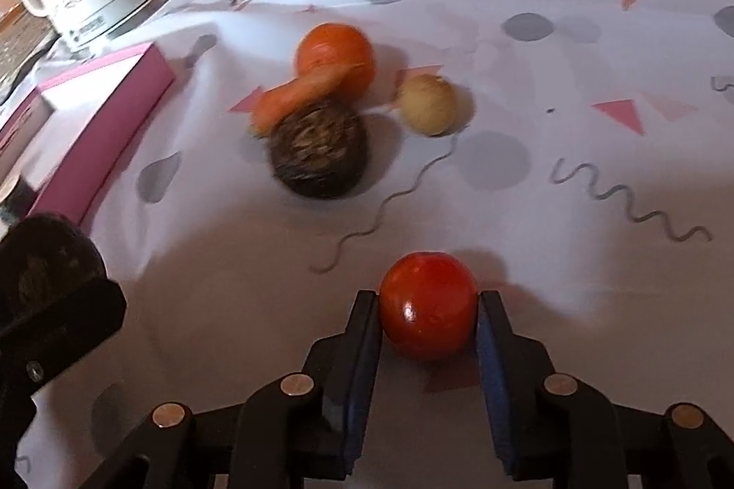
Does sliding the carrot across to the tomato seen at (426, 298) bring it closer to the camera or take it farther from the camera?
Closer.
Keeping the tomato seen at (426, 298) where it is, which way must the cloth seen at (716, 175) be moved to reach it, right or left?
Left.
Seen in the photo, is the cloth seen at (716, 175) positioned left or right of the carrot?
Right.
The cloth seen at (716, 175) is the target. Which way does the dark round fruit seen at (317, 150) have to move in the image to reach it, right or left?
Right.
Horizontally in the image, is the small yellow fruit seen at (426, 100) on the left or the right of the cloth seen at (716, 175)?
Left.
Which is it in the photo: is the cloth seen at (716, 175) up or down from the small yellow fruit seen at (426, 100)?
Down.
To land on the cloth seen at (716, 175), should the carrot move up or down on screen?
Down.
